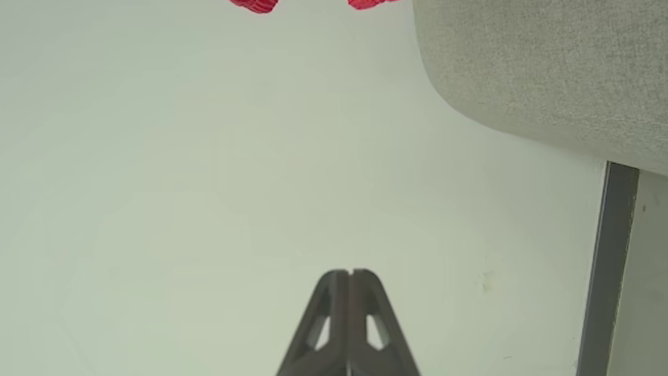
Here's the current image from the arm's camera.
The spot at pixel x=259, y=291 is at a depth of 25.7 inches.
The spot at pixel x=591, y=290 has a depth from the camera of 27.5 inches.
The distance from the camera to the spot at pixel x=440, y=309 is 27.0 inches.
Seen from the camera, the spot at pixel x=610, y=116 lies at a depth of 8.8 inches.
The spot at pixel x=18, y=286 has a depth from the camera of 24.4 inches.
Seen from the camera, of the spot at pixel x=327, y=151 and the spot at pixel x=646, y=122 the further one is the spot at pixel x=327, y=151.
Measured point to point, the spot at pixel x=610, y=116 and the spot at pixel x=18, y=286 are 26.1 inches apart.
